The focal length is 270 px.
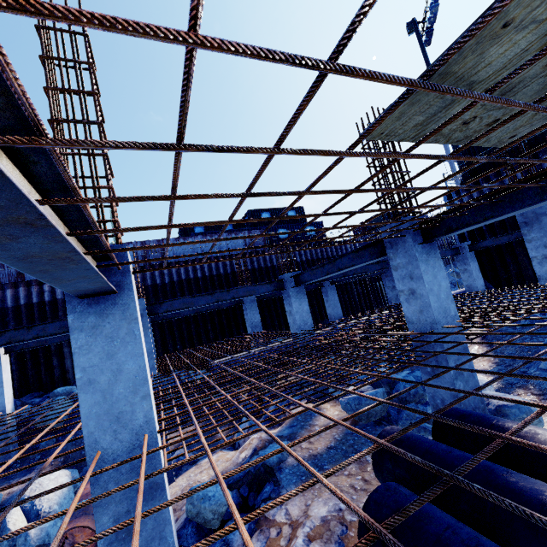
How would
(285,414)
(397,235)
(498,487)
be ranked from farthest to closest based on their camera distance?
(285,414) > (397,235) > (498,487)

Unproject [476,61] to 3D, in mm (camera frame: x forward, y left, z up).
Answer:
(1282, -952, 992)

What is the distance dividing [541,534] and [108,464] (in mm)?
3446

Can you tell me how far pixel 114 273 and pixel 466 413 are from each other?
4.43m

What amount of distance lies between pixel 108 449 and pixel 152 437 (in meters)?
0.38

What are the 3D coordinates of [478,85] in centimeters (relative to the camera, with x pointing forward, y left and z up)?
(146, -109, 100)

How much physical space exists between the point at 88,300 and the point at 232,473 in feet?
7.04

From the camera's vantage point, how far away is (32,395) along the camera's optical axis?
13227 mm

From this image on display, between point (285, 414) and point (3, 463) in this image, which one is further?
point (285, 414)

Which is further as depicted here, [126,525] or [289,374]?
[289,374]

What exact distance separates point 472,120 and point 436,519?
2.84 meters

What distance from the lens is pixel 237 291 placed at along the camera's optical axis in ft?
29.0

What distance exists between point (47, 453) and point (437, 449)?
1263 centimetres

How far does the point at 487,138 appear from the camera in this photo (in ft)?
6.95

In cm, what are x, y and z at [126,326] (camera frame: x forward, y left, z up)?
(284, 153, -56)

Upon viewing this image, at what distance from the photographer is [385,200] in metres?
5.25

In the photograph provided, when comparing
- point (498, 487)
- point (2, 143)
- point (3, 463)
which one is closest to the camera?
point (2, 143)

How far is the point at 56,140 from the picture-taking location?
3.10 ft

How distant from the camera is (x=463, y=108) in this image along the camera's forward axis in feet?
4.58

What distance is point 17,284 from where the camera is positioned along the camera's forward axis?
14180mm

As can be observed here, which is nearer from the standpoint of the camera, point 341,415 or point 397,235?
point 397,235

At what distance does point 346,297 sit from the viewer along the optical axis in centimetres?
2195

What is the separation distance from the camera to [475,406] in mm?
4566
